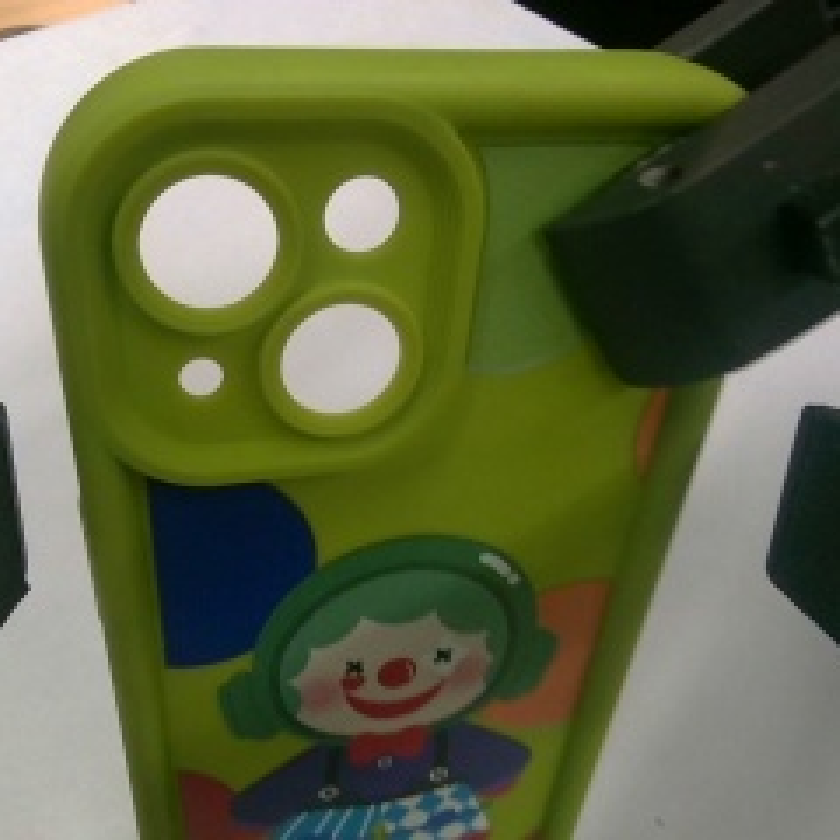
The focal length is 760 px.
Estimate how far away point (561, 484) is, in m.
0.096
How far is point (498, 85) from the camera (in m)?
0.071
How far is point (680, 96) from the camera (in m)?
0.075
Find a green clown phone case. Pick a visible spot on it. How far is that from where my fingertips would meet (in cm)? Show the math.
Where the fingertips would meet: pixel (383, 434), depth ≈ 11.2 cm
Green clown phone case: pixel (383, 477), depth ≈ 9.1 cm
Ahead = object depth − fingertip depth = 9.1 − 11.2 = -2.1 cm
Right of the fingertips ≈ -0.2 cm
Down from the fingertips ≈ 0.5 cm
Distance = √(ahead² + right² + down²) = √((-2.1)² + (-0.2)² + 0.5²) = 2.2 cm
